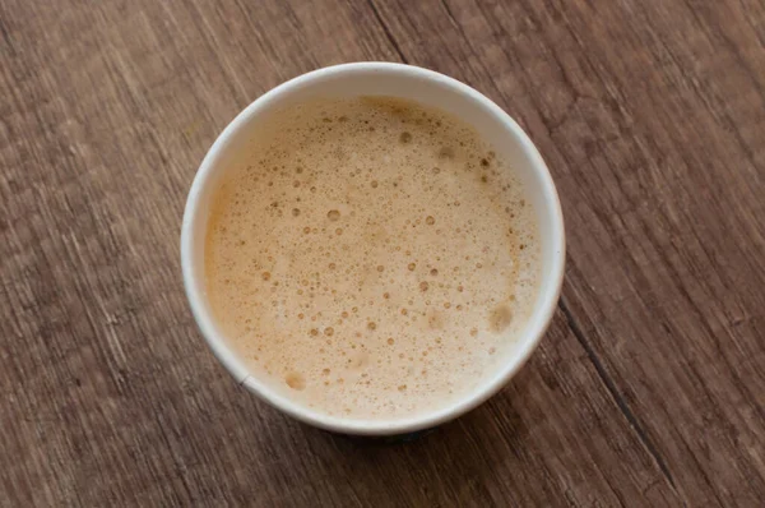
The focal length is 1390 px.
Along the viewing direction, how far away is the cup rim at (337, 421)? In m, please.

0.297 metres

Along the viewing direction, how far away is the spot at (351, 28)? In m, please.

0.358 metres

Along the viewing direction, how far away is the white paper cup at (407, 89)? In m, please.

0.319 metres

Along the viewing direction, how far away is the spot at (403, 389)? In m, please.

0.314 metres

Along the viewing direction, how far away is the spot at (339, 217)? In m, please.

0.320 metres

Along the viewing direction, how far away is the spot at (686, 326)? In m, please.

0.348 metres

